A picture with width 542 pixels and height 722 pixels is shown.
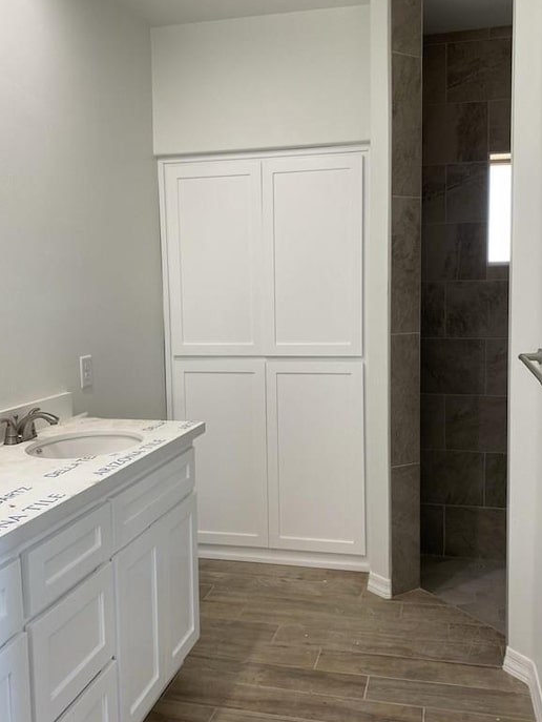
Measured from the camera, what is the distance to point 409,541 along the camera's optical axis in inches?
118

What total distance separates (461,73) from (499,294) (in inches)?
43.8

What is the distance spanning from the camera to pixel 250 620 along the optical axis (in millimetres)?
2761

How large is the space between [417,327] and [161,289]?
1266 mm

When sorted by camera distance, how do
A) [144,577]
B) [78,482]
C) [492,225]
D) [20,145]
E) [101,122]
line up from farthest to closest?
1. [492,225]
2. [101,122]
3. [20,145]
4. [144,577]
5. [78,482]

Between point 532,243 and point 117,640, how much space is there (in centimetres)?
173

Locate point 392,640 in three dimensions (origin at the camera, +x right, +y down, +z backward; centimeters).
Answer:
(46, 106, -259)

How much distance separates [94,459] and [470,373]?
222 centimetres

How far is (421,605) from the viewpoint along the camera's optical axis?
2.87m

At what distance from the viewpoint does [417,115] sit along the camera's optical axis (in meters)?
2.85

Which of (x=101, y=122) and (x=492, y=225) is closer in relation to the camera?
(x=101, y=122)

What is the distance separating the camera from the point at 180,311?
3360 mm

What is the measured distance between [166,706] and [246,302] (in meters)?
1.77

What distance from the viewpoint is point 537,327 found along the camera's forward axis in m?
2.19

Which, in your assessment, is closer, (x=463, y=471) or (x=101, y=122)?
(x=101, y=122)

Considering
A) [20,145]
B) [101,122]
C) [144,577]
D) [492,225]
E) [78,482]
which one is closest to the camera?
[78,482]

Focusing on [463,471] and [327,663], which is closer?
[327,663]

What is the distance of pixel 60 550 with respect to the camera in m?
1.47

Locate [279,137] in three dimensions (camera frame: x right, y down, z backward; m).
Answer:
(0.04, -1.03, -3.10)

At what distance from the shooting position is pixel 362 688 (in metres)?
2.27

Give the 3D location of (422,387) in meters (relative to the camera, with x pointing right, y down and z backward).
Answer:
(0.79, 0.14, -3.54)

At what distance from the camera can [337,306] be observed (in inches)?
123

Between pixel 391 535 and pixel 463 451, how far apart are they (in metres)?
0.76
